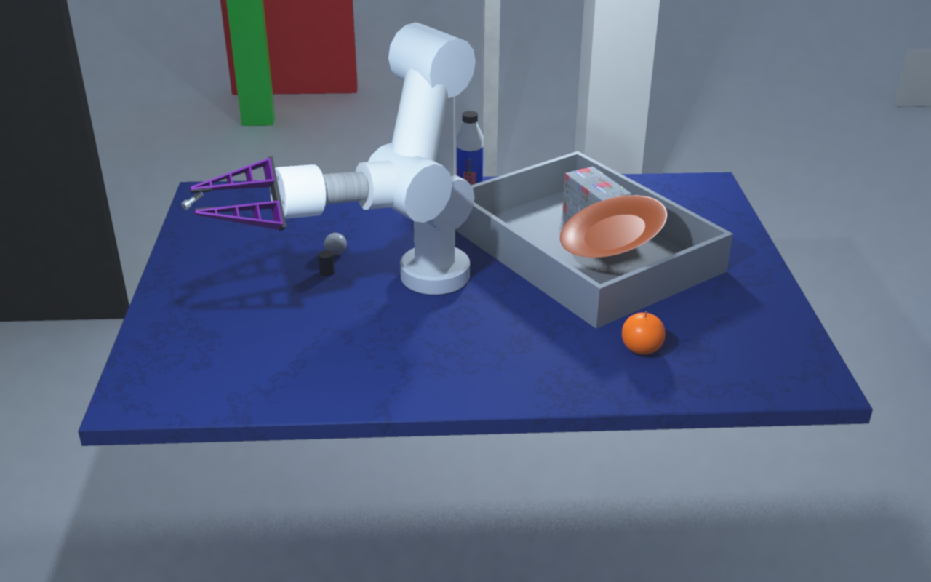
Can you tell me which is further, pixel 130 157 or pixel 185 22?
pixel 185 22

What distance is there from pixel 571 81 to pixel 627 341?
9.698 ft

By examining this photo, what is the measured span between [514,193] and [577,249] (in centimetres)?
27.2

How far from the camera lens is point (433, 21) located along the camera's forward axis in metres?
5.012

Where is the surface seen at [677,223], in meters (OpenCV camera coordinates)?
(0.377, -0.120, 1.838)

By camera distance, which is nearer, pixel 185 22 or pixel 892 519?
pixel 892 519

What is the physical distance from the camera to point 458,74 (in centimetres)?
154.0

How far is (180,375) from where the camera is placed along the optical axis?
153.4 cm

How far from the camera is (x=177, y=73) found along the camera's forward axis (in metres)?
4.412

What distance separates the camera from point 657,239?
1.873m

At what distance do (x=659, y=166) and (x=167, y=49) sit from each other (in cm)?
235.7

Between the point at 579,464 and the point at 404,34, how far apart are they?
1.181 m

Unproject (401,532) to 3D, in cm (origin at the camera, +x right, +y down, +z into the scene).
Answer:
(-13.4, 50.8, 218.2)

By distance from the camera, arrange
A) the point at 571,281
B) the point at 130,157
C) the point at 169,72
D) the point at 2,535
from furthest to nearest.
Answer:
the point at 169,72, the point at 130,157, the point at 2,535, the point at 571,281

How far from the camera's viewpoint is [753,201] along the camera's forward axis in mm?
3446

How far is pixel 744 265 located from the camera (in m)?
1.803

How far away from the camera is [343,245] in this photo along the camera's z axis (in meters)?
1.809
